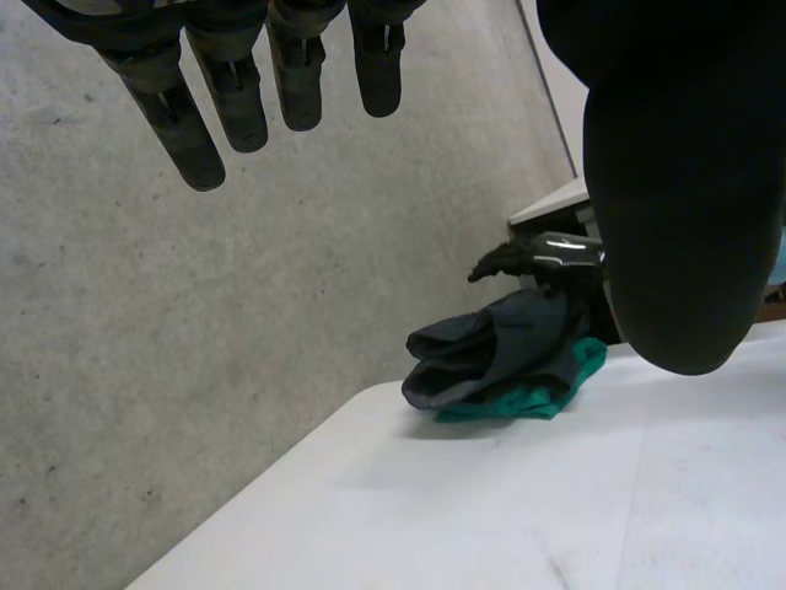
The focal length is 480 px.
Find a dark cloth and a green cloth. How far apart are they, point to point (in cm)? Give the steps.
Dark cloth: at (511, 344), depth: about 53.6 cm
Green cloth: at (525, 402), depth: about 56.2 cm
Offset in the image plane: about 7.3 cm
Depth offset = 56.2 - 53.6 = 2.6 cm
Straight-line distance = sqrt(offset in the image plane^2 + depth offset^2) = sqrt(7.3^2 + 2.6^2) = 7.7 cm
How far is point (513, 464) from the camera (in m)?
0.49
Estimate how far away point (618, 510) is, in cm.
37.7
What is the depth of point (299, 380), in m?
0.84
